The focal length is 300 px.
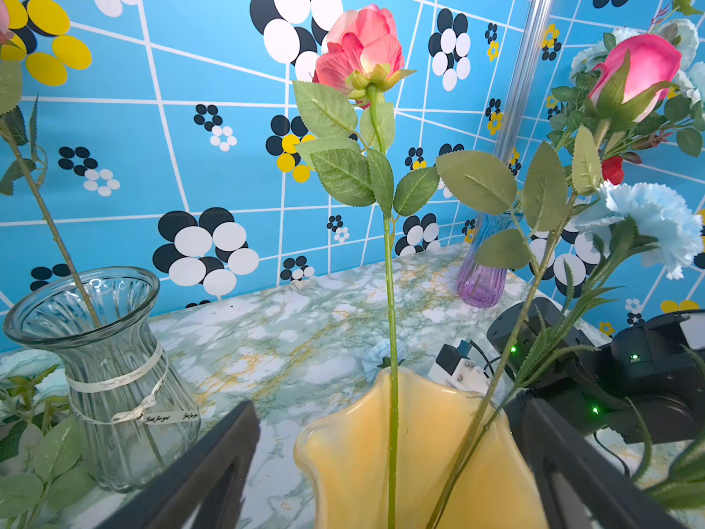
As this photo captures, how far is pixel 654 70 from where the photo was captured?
0.17 meters

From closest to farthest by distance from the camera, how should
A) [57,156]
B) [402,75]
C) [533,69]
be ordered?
[402,75]
[57,156]
[533,69]

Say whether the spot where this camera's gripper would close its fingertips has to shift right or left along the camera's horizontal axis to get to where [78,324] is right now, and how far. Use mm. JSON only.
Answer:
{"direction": "left", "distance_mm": 265}

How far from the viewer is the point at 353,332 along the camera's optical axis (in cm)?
57.6

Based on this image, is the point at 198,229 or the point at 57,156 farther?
the point at 198,229

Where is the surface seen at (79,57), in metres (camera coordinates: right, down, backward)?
(-0.334, -0.239, -0.394)

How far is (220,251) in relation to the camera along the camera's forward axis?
1.960ft

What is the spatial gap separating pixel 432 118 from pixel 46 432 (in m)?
0.76

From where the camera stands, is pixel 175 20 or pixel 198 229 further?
pixel 198 229

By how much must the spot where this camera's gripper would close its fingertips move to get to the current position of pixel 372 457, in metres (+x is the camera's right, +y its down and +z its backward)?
(0.004, 0.081, -0.118)

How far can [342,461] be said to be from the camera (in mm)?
195

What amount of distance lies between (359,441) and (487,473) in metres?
0.09

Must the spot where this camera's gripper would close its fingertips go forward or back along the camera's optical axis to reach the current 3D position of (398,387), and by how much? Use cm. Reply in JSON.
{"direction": "forward", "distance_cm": 12.4}

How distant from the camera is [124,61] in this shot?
16.11 inches

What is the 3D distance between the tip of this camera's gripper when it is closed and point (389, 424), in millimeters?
143

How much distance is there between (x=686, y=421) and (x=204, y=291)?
2.212ft

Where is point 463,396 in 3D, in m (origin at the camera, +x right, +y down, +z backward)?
(0.079, 0.086, -0.204)

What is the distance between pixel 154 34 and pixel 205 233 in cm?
28.1

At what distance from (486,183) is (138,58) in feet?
1.56

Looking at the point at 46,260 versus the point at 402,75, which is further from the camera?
the point at 46,260

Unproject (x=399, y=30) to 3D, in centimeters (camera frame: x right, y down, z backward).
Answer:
(8.8, -40.6, -52.0)

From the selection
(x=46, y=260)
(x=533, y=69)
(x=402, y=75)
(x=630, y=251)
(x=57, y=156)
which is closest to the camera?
(x=630, y=251)

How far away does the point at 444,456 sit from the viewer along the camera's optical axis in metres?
0.21

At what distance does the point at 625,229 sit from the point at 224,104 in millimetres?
530

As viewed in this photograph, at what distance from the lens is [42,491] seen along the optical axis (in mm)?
333

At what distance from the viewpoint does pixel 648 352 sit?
0.690ft

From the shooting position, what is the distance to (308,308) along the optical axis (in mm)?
628
